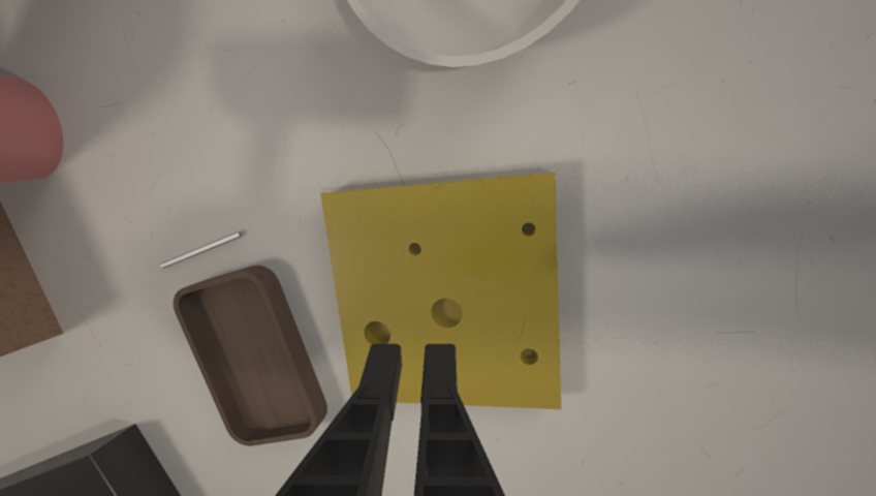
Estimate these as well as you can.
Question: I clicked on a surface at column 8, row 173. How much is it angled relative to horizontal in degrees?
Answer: Approximately 82°.

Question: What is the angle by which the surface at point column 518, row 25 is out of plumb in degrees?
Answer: Approximately 42°.

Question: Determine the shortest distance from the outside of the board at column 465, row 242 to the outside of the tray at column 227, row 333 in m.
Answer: Approximately 0.02 meters.

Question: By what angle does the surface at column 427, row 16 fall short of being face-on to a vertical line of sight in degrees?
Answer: Approximately 31°.

